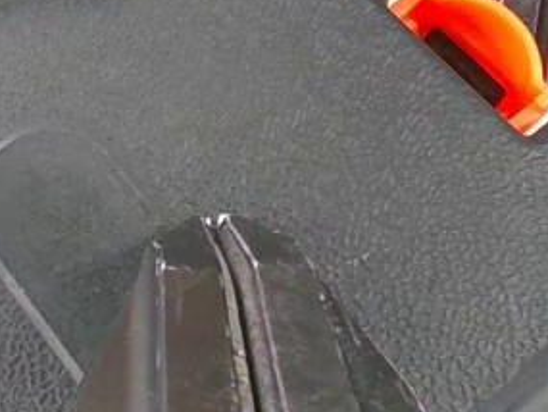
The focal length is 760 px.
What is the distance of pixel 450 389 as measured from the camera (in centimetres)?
10.2

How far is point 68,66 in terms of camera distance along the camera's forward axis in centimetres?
11.5

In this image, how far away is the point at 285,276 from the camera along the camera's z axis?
8.1cm

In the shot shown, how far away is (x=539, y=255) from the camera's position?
0.11 metres

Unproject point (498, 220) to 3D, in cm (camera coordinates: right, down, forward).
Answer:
(3.1, 0.2, 11.1)

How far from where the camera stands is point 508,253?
0.11 m

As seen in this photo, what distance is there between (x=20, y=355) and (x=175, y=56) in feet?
0.17

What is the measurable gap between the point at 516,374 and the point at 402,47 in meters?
0.05

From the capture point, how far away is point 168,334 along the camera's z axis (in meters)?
0.07

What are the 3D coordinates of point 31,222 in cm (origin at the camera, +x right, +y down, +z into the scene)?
(-3.5, 0.2, 10.7)

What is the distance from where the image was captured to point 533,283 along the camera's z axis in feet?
0.35

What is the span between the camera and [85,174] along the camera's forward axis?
110mm

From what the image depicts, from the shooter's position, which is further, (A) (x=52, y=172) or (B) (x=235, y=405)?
(A) (x=52, y=172)

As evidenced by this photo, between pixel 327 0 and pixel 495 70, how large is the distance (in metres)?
0.03

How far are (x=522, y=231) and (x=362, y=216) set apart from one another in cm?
2.1

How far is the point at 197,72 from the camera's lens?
4.57 inches

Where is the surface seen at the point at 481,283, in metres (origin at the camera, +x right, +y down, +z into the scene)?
(0.027, 0.010, 0.107)

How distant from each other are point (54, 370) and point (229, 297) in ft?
0.12

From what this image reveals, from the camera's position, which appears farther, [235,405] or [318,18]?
[318,18]

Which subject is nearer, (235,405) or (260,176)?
(235,405)
